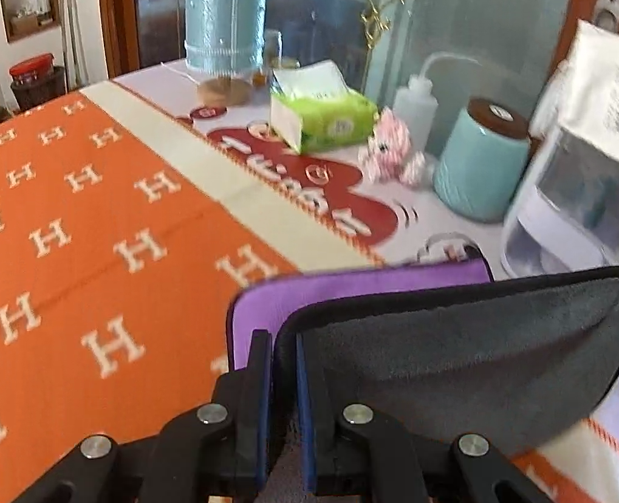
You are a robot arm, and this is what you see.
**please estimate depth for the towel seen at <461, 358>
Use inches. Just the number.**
5.9

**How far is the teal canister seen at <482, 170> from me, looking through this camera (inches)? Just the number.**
16.4

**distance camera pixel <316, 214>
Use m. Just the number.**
0.431

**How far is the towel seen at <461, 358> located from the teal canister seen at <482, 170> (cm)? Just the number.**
33.7

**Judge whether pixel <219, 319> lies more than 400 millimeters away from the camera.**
no

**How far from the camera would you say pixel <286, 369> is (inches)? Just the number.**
4.6

